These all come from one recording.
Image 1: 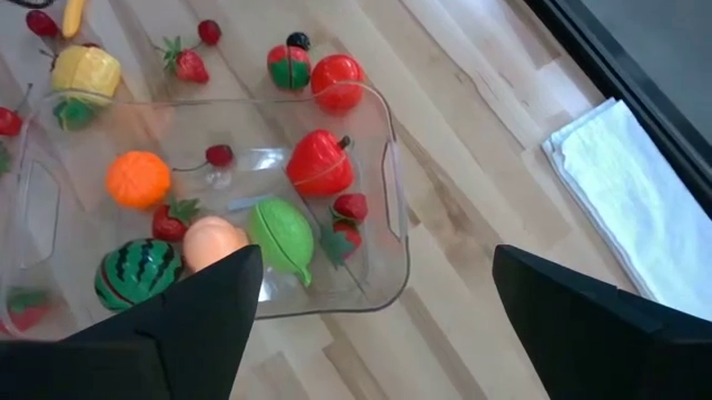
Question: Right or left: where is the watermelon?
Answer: left

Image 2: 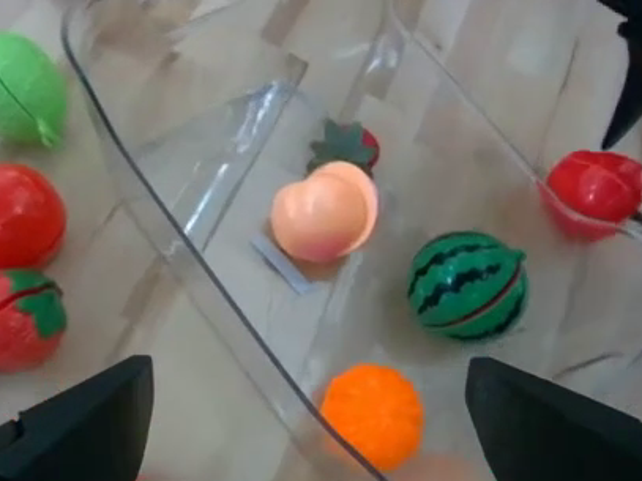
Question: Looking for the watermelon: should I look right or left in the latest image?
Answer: right

